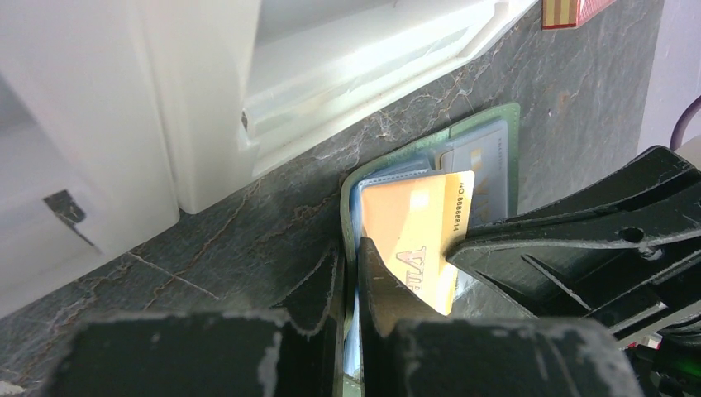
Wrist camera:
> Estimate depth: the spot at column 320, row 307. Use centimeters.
Roughly 7.8cm
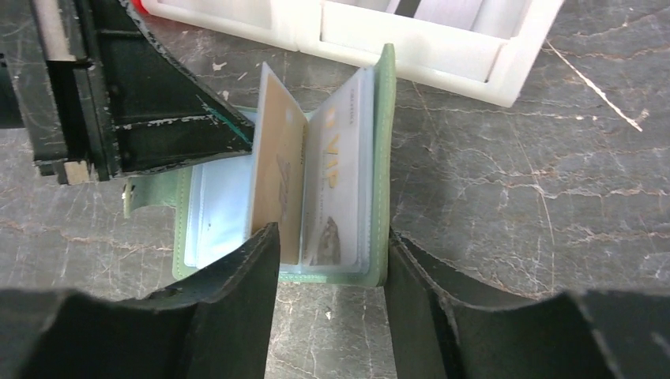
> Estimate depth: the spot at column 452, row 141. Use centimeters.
Roughly 19.2cm
